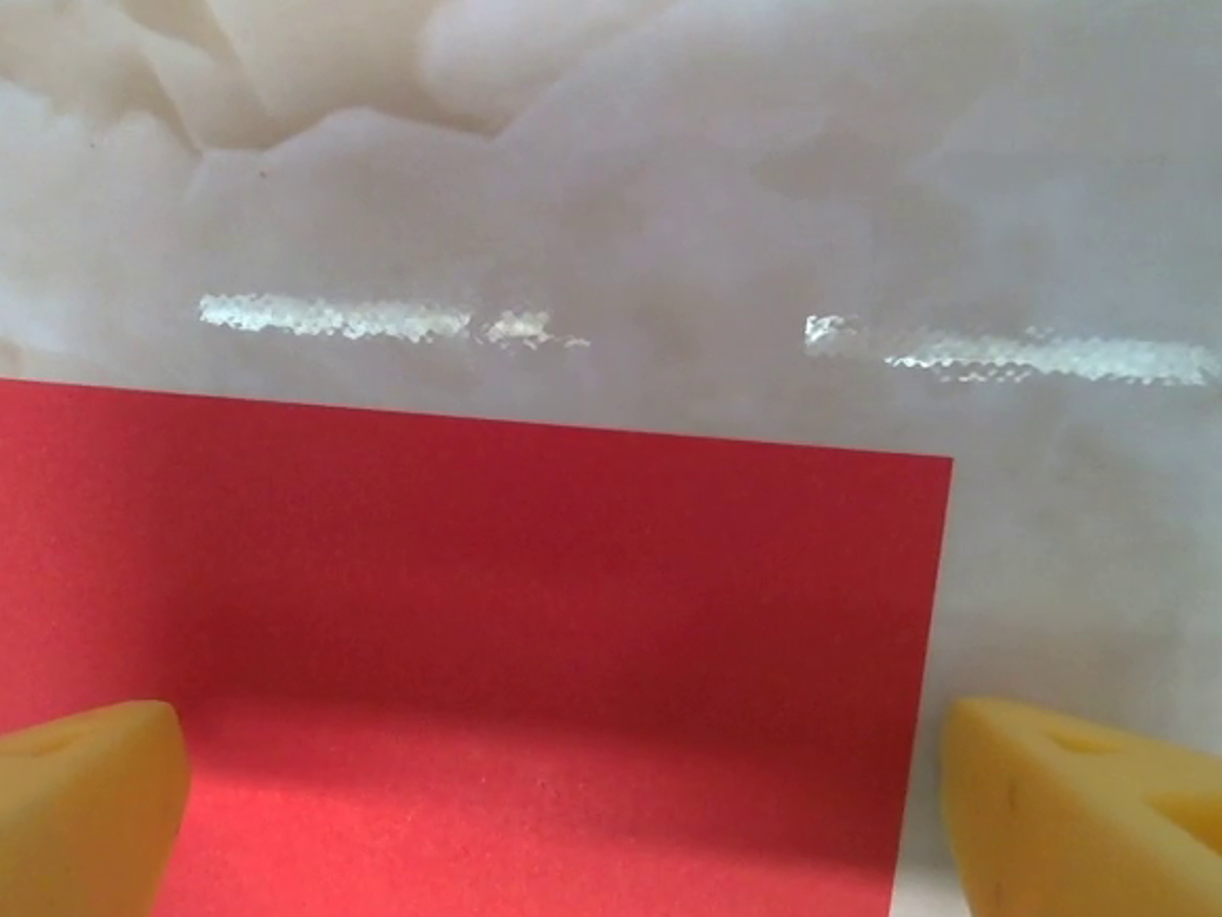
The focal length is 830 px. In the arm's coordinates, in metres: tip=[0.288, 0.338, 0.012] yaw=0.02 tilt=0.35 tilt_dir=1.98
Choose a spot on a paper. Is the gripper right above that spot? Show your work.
Paper: pixel (513, 610)
Going straight down, the gripper lands at: (565, 722)
Gap right in the picture ≈ -0.006 m
Gap up in the picture ≈ 0.014 m
Picture right, in the arm's axes = (cos(yaw), sin(yaw)) = (cos(0.02), sin(0.02)) = (1.000, 0.020)
Picture up, in the arm's axes = (-sin(yaw), cos(yaw)) = (-0.020, 1.000)
Move = gap right × picture right + gap up × picture up = -0.006 × (1.000, 0.020) + 0.014 × (-0.020, 1.000) = (-0.006, 0.014) m
Target = tip + move = (0.288, 0.338) + (-0.006, 0.014) = (0.282, 0.352) m
Length of the move = √((-0.006)² + 0.014²) = 0.015 m
Lined up (within 0.02 m)? 0.015 < 0.02, so yes
